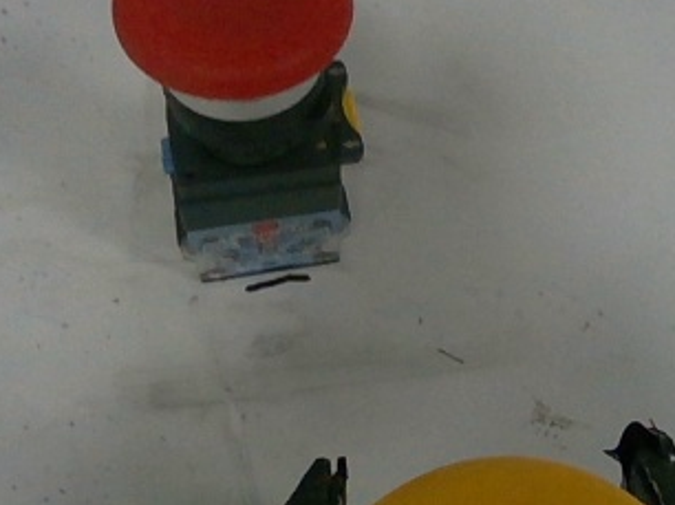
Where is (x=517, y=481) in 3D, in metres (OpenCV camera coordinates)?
(0.016, 0.020, 0.075)

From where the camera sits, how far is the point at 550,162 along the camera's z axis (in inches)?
8.47

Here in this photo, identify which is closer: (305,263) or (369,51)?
(305,263)

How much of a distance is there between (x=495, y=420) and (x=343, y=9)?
0.093 metres

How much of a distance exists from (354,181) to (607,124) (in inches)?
2.64

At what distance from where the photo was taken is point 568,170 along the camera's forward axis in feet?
0.703

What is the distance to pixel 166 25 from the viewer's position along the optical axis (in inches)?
5.41

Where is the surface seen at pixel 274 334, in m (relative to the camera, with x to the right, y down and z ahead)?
(-0.014, 0.018, 0.194)

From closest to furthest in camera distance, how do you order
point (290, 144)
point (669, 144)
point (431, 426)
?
point (290, 144)
point (431, 426)
point (669, 144)

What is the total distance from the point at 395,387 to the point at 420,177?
0.175 ft

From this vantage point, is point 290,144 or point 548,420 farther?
point 548,420

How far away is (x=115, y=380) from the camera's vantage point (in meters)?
0.188

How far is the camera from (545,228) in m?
0.207

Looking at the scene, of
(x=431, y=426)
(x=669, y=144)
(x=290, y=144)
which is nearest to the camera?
(x=290, y=144)

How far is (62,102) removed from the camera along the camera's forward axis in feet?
0.722

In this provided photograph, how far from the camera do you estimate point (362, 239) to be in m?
0.205

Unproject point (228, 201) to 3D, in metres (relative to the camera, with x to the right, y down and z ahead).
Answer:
(-0.021, -0.010, 0.170)

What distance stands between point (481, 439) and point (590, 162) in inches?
3.02

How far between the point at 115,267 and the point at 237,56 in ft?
0.263

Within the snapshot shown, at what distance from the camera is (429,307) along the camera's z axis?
197 millimetres

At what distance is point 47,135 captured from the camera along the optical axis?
0.216 m

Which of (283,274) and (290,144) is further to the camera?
(283,274)

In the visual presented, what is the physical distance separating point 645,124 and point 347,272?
0.087 m
